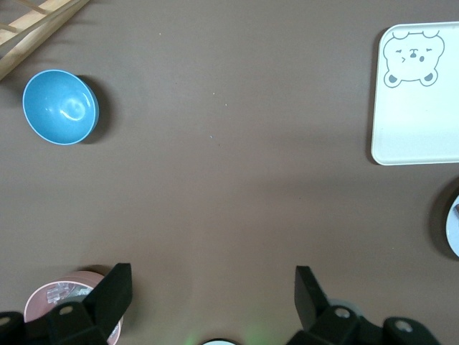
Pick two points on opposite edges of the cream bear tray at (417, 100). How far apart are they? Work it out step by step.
True span ≈ 26.7 cm
Opposite edges: (415, 24), (415, 163)
Span in the image = 163 - 24 = 139 px
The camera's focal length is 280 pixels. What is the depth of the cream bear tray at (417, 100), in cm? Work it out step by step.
Distance from the camera = focal length × true span / span in the image = 280 × 26.7 / 139 = 53.8 cm
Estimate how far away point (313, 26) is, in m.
0.521
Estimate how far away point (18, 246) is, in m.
0.629
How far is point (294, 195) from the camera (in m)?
0.599
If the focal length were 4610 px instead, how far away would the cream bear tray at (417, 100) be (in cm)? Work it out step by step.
Distance from the camera = focal length × true span / span in the image = 4610 × 26.7 / 139 = 885.5 cm
